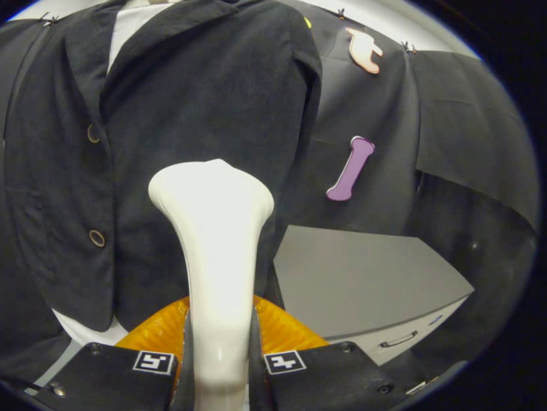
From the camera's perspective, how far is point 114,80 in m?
0.12

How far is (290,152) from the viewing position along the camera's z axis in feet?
0.73

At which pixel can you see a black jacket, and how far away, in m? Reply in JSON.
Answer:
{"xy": [192, 100], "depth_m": 0.166}

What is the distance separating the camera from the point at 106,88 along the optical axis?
0.12m

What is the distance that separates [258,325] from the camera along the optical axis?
0.10 metres

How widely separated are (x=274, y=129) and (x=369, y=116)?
0.74m

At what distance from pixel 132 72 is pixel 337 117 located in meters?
0.73

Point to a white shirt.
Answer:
(128,27)

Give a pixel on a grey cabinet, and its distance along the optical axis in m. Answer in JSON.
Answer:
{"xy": [366, 281], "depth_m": 0.310}

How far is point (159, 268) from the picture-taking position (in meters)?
0.20

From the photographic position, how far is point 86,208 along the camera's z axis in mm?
153

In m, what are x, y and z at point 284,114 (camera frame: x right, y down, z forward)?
(0.017, -0.109, 0.209)

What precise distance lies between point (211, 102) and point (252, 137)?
0.184ft

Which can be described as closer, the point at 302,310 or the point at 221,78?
the point at 221,78

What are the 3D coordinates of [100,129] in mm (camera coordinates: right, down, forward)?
(-152, -84, 138)

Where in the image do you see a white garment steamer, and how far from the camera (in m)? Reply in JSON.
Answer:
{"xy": [213, 248], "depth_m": 0.113}

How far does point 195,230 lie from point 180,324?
0.06m

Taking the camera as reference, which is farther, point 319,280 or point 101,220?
point 319,280

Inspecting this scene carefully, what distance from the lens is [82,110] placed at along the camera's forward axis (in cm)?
13.1

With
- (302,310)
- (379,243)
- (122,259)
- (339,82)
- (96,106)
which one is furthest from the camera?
(339,82)

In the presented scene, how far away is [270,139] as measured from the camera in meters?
0.21
